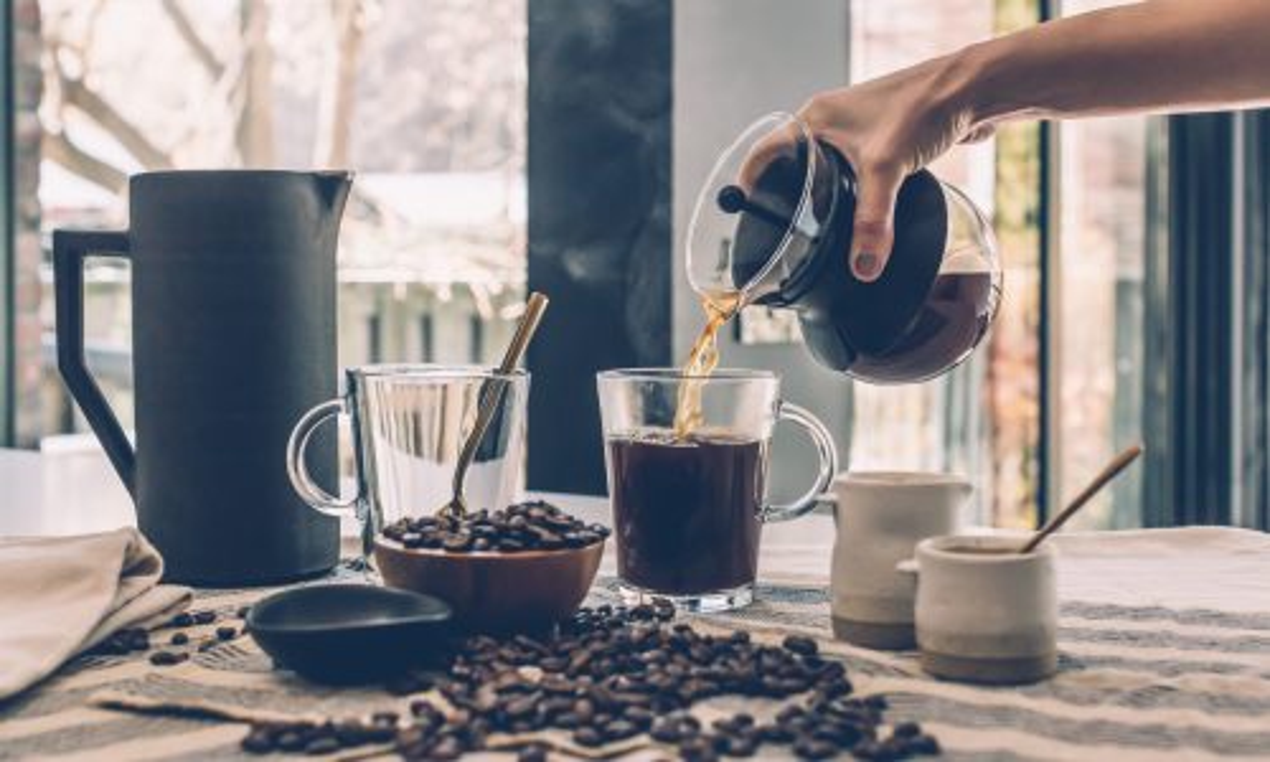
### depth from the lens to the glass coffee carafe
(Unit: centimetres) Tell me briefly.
Depth: 110.3 cm.

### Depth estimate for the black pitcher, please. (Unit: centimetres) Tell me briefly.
Close to 113.9 cm.

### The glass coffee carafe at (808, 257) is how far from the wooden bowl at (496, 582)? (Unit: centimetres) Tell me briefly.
Roughly 22.2 cm in a straight line.

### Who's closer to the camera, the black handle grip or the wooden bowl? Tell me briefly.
The wooden bowl, by the look of it.

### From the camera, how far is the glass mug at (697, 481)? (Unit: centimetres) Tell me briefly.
Depth: 109.9 cm.

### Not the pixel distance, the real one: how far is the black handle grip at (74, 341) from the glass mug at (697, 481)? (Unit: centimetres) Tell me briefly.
Estimated: 32.7 cm.

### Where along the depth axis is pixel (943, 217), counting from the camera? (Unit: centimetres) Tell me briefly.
Around 115.2 cm.

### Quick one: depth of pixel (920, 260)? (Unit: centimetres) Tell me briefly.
It's about 113.5 cm away.

